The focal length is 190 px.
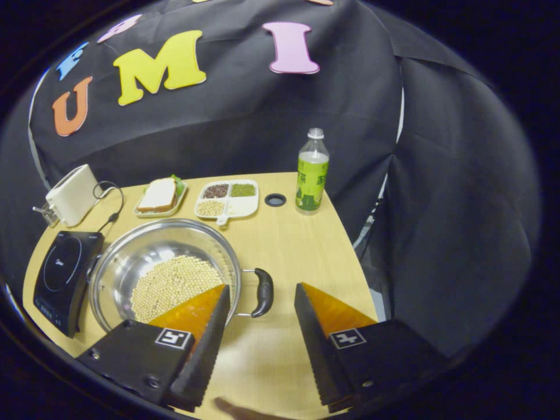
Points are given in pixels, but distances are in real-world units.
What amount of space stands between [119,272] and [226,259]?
221 millimetres

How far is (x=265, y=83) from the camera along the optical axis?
487mm

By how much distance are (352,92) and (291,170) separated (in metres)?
0.434

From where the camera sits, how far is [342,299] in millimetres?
262

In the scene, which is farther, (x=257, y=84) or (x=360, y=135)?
(x=360, y=135)

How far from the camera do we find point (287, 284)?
289 mm

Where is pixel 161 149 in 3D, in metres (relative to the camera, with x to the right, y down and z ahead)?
(-0.437, -0.267, 0.571)

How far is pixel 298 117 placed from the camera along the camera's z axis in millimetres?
585

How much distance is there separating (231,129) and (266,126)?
4.94 inches

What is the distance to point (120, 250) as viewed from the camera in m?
0.245

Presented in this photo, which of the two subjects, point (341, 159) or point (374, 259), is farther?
point (374, 259)

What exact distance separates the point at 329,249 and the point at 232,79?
0.637m

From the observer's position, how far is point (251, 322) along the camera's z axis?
230mm

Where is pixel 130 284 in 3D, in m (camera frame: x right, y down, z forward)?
(-0.270, 0.157, 0.238)

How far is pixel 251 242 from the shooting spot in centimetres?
36.3

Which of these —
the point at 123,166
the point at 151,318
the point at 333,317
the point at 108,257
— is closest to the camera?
the point at 333,317

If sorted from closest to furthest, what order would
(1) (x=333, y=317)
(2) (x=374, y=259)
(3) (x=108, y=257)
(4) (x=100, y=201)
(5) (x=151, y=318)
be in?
1. (1) (x=333, y=317)
2. (5) (x=151, y=318)
3. (3) (x=108, y=257)
4. (4) (x=100, y=201)
5. (2) (x=374, y=259)

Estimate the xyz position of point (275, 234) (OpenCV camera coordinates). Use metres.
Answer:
(-0.010, 0.057, 0.384)

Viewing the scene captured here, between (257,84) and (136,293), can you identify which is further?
(257,84)

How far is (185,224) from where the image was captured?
11.76 inches

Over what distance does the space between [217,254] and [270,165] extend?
1.684ft

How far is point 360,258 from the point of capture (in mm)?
1087

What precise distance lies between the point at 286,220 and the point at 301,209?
0.047 m
